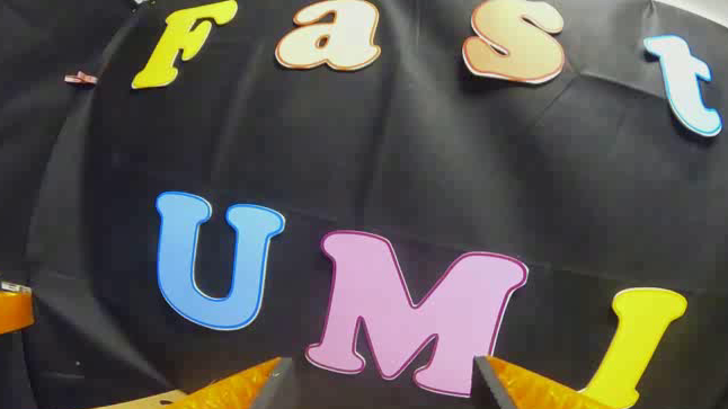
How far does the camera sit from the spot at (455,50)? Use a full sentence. The estimated depth of the spot at (455,50) from the camera is 24.0 inches.
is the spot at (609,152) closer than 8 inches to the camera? No.
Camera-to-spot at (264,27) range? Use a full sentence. The spot at (264,27) has a depth from the camera of 27.7 inches.
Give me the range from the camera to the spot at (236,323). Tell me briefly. The spot at (236,323) sits 24.9 inches from the camera.
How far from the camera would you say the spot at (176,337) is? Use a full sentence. The distance from the camera to the spot at (176,337) is 26.7 inches.
